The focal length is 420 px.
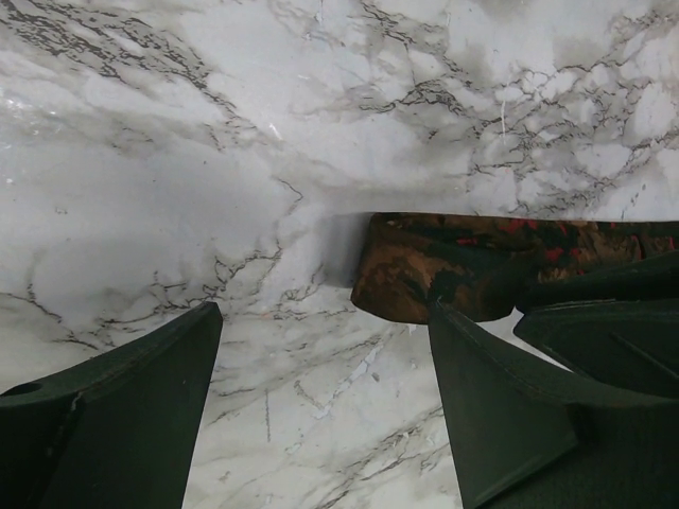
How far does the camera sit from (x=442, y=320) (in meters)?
0.129

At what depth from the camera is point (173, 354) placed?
108 mm

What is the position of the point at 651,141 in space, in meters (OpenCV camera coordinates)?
(0.260, -0.099, 0.346)

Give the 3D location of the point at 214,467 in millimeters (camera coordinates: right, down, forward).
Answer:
(-63, 101, 201)

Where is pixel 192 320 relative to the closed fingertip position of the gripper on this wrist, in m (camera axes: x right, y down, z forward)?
(-0.038, 0.000, -0.024)

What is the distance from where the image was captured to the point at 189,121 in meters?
0.159

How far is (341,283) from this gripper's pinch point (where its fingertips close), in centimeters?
6.6

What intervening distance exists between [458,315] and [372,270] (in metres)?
0.064

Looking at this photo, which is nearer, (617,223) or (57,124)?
(57,124)

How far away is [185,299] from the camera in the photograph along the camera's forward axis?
0.573 feet

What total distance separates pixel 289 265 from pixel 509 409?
0.438 ft

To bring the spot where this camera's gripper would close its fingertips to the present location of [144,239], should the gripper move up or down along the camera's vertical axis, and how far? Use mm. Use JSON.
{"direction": "up", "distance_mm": 27}

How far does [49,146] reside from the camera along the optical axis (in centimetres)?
13.9

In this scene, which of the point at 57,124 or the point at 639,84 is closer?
the point at 57,124

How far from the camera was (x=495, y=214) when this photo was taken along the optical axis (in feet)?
0.867

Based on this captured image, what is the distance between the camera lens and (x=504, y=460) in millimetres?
81

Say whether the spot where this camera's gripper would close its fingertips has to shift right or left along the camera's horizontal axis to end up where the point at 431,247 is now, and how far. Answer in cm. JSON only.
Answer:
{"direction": "right", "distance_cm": 4.4}

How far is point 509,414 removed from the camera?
0.079 meters

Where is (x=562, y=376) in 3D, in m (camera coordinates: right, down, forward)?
(0.044, 0.023, 0.082)

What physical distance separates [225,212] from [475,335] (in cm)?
11.4

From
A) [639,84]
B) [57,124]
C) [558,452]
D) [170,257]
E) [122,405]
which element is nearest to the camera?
[558,452]

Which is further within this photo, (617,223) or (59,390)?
(617,223)

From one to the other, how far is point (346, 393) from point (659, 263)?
0.538 feet

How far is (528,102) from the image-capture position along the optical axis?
10.08 inches

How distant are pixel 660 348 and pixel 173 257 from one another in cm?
19.6

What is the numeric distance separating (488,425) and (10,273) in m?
0.158

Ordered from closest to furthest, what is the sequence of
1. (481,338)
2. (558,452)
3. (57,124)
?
(558,452), (481,338), (57,124)
